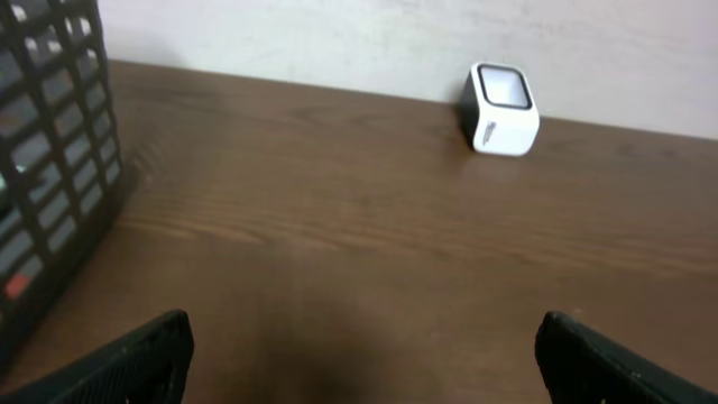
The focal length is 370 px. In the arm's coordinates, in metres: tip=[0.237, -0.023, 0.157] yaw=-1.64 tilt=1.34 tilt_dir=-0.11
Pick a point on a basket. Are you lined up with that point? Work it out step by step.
Basket: pixel (61, 163)
Spot straight below the gripper: below the picture
Offset right in the picture ≈ -0.174 m
Offset up in the picture ≈ 0.131 m
Picture right, in the arm's axes = (cos(yaw), sin(yaw)) = (cos(-1.64), sin(-1.64)) = (-0.069, -0.998)
Picture up, in the arm's axes = (-sin(yaw), cos(yaw)) = (0.998, -0.069)
Move = offset right * picture right + offset up * picture up = -0.174 * (-0.069, -0.998) + 0.131 * (0.998, -0.069) = (0.143, 0.165) m
Target = tip + move = (0.237, -0.023) + (0.143, 0.165) = (0.380, 0.142) m
Length of the move = sqrt(0.143^2 + 0.165^2) = 0.218 m
Lined up (within 0.02 m)? 0.218 >= 0.02, so no
